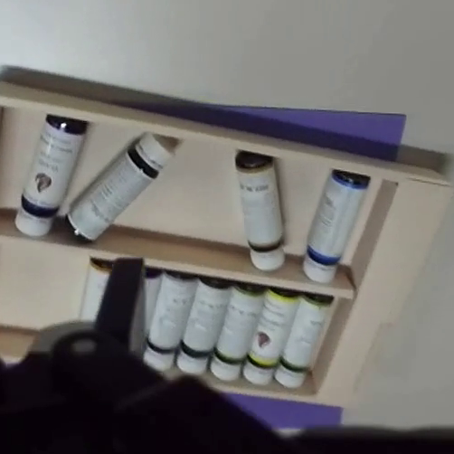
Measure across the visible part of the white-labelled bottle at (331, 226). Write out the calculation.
Physical span ≈ 7.7 cm
Opposite edges: (313, 279), (351, 172)
Span in pixels = √((351 - 313)² + (279 - 172)²) = 114 px
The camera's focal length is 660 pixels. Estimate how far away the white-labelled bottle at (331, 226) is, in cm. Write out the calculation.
Depth = focal length × physical span / span in pixels = 660 × 7.7 / 114 = 44.6 cm
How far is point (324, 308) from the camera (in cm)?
45.5
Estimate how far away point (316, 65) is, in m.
0.401
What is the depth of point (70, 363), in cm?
11.0
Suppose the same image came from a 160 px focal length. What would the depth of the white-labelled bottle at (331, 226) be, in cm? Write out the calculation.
Depth = focal length × physical span / span in pixels = 160 × 7.7 / 114 = 10.8 cm
